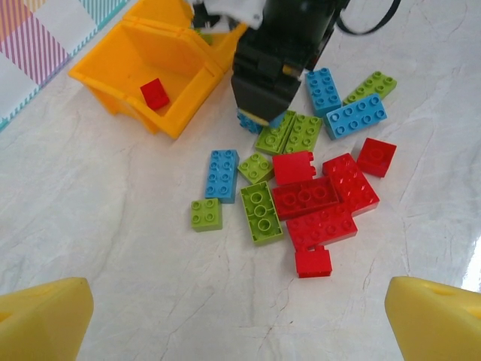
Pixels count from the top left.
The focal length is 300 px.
Relative to the gripper, the glossy red brick seen at (376, 154) is on the right.
Direction to move the gripper sideways, toward the small blue lego seen at (224, 161): left.
In this picture, the glossy red brick seen at (376, 154) is positioned, with respect to the lime-green square brick seen at (206, 210), to the right.
The sideways direction that takes the gripper toward the lime green lego seen at (264, 225) is right.
Considering only the image's vertical axis, the way the glossy red brick seen at (376, 154) lies from the lime-green square brick seen at (206, 210) is up.
The way the small blue lego seen at (224, 161) must go, vertically in the frame, to land at the lime green lego seen at (264, 225) is down.
